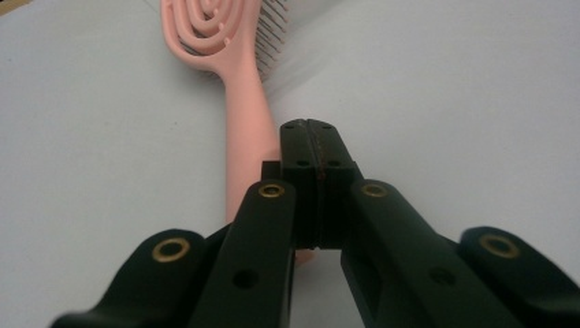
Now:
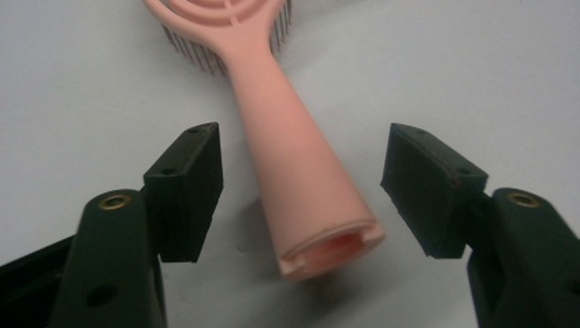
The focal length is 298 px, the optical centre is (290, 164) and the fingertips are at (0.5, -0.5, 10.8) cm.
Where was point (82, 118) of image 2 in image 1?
[128, 145]
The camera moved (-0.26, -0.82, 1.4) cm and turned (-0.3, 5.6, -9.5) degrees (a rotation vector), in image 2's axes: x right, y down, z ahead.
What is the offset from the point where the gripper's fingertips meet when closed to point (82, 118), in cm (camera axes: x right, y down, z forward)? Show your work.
Same point in image 1: (128, 145)
Lens distortion: small, but the shift is too small to rely on once the turn is undone
Depth by eye ≈ 14.0 cm
Right of the camera = (x - centre x) × depth / focal length = (82 - 290) × 14.0 / 298 = -9.8 cm
Down from the camera = (y - centre y) × depth / focal length = (118 - 164) × 14.0 / 298 = -2.2 cm
Offset = (right, down, depth) - fingertips = (-9.8, -2.2, 14.0) - (0.5, -0.5, 10.8) = (-10.3, -1.7, 3.2) cm
Is that point where the fingertips would close? no
